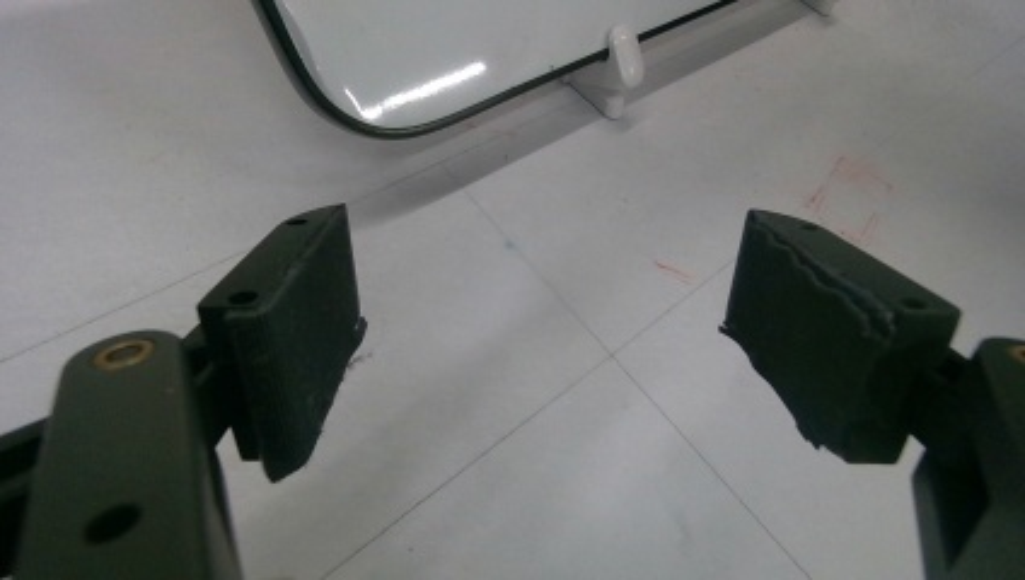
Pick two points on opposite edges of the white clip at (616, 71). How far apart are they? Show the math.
Physical size: about 2.9 cm
Endpoints: (591, 101), (639, 47)
Size in pixels = sqrt((639 - 591)^2 + (101 - 47)^2) = 72 px
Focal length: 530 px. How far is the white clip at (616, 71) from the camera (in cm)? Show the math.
Distance from the camera = focal length * physical size / size in pixels = 530 * 2.9 / 72 = 21.3 cm
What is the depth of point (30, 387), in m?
0.134
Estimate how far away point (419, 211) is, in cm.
17.9
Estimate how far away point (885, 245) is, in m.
0.206
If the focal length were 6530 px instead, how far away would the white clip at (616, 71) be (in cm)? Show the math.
Distance from the camera = focal length * physical size / size in pixels = 6530 * 2.9 / 72 = 263.0 cm
